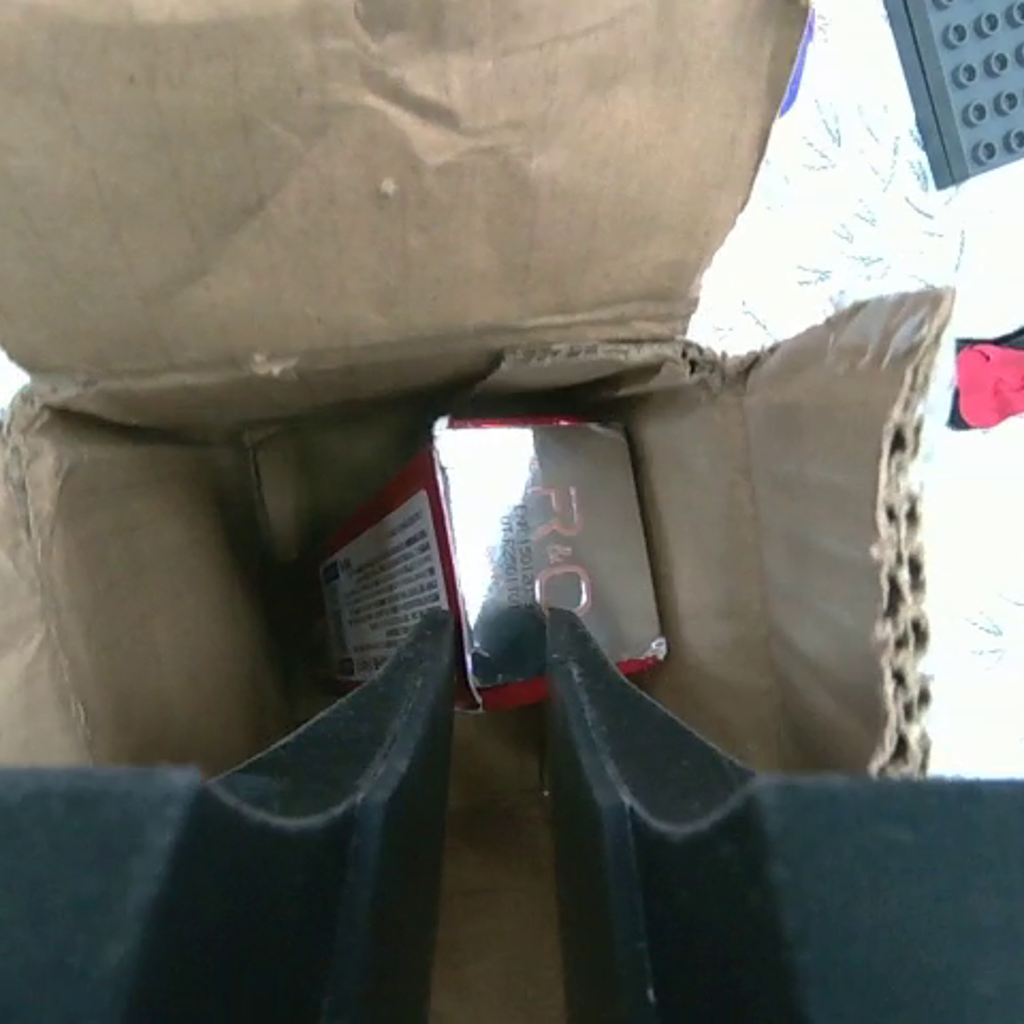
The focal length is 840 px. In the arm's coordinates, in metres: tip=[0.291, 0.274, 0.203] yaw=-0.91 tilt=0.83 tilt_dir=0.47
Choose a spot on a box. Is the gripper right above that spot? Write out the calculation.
Box: pixel (510, 521)
Where the gripper would land: (500, 629)
Gap right in the image ≈ 0.001 m
Gap up in the image ≈ 0.019 m
Image right, in the arm's axes = (cos(yaw), sin(yaw)) = (cos(-0.91), sin(-0.91)) = (0.614, -0.790)
Image up, in the arm's axes = (-sin(yaw), cos(yaw)) = (0.790, 0.614)
Move = gap right × image right + gap up × image up = 0.001 × (0.614, -0.790) + 0.019 × (0.790, 0.614) = (0.016, 0.011) m
Target = tip + move = (0.291, 0.274) + (0.016, 0.011) = (0.307, 0.285) m
Distance to move = √(0.016² + 0.011²) = 0.019 m
Lined up (within 0.02 m)? 0.019 < 0.02, so yes
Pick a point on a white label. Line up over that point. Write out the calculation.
White label: pixel (382, 581)
Where the gripper would land: (500, 629)
Gap right in the image ≈ -0.019 m
Gap up in the image ≈ 0.003 m
Image right, in the arm's axes = (cos(yaw), sin(yaw)) = (cos(-0.91), sin(-0.91)) = (0.614, -0.790)
Image up, in the arm's axes = (-sin(yaw), cos(yaw)) = (0.790, 0.614)
Move = gap right × image right + gap up × image up = -0.019 × (0.614, -0.790) + 0.003 × (0.790, 0.614) = (-0.009, 0.017) m
Target = tip + move = (0.291, 0.274) + (-0.009, 0.017) = (0.282, 0.291) m
Distance to move = √((-0.009)² + 0.017²) = 0.019 m
Lined up before moving (within 0.02 m)? 0.019 < 0.02, so yes
